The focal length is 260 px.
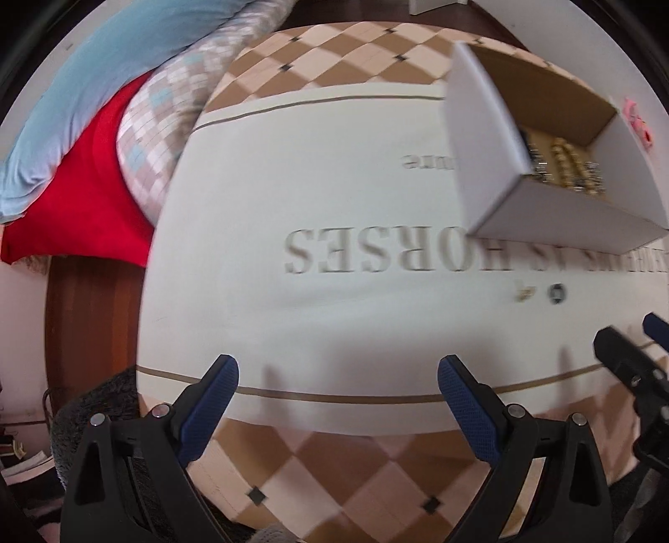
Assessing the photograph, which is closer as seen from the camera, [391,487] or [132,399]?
[391,487]

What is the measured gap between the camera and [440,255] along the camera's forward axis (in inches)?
5.76

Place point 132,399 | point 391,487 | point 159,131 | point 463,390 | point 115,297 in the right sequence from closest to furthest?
point 463,390 < point 391,487 < point 132,399 < point 159,131 < point 115,297

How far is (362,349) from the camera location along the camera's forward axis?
14.3 centimetres

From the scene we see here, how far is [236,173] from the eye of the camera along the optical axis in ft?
0.584

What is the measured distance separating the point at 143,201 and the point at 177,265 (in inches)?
6.45

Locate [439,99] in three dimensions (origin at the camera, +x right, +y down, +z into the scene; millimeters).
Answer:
(90, -161, 168)

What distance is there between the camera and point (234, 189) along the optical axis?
0.175 metres

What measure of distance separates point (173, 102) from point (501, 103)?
340 mm

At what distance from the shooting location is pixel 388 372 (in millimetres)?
139

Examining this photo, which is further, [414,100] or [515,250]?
[414,100]

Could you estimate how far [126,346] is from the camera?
685 millimetres

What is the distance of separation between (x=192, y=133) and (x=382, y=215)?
0.215 m

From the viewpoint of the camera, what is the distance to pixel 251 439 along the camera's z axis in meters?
0.141

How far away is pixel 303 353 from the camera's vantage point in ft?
0.482

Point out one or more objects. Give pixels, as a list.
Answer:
- ring (557, 293)

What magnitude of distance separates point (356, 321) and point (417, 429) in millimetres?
77

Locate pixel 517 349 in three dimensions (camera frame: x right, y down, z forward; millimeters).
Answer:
(113, 42, 129)
